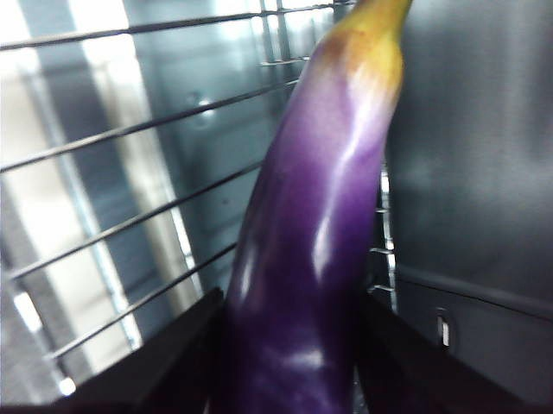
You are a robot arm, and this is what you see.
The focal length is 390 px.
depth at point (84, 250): 7 in
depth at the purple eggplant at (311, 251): 4 in
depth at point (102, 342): 7 in
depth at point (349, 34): 4 in
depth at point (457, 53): 9 in
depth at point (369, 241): 4 in
